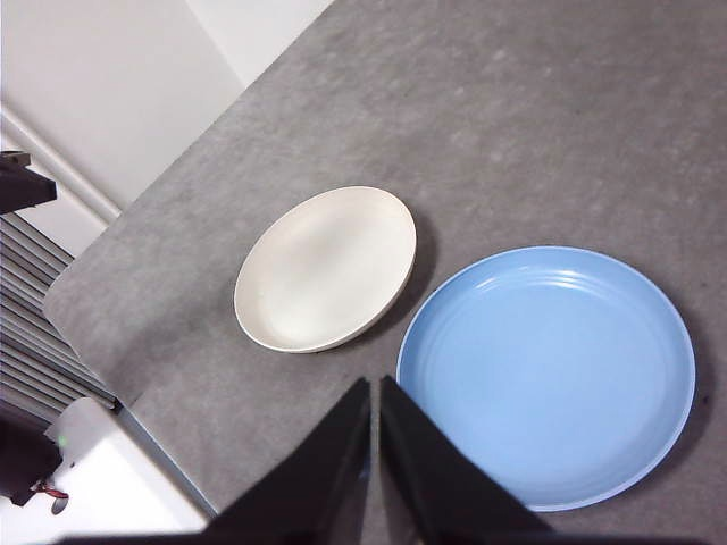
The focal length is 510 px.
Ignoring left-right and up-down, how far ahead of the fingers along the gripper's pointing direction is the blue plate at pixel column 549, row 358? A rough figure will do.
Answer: Approx. 22 cm.
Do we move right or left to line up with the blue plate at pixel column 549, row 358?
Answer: Right, that's it.
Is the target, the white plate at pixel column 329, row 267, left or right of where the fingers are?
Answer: Left, as far as I can tell.
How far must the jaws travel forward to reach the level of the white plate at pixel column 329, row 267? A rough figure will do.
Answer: About 39 cm.
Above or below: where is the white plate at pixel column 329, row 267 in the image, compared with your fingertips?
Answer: In the image, the white plate at pixel column 329, row 267 is above the fingertips.
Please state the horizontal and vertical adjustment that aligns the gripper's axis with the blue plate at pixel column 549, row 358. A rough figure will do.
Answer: The in-plane displacement from the gripper axis to the blue plate at pixel column 549, row 358 amounts to 13 cm to the right and 12 cm down.
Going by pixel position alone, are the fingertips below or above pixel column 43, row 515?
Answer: The fingertips appear above pixel column 43, row 515 in the image.
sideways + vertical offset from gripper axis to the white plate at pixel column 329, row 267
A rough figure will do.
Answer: Move 4 cm to the left and 12 cm down.
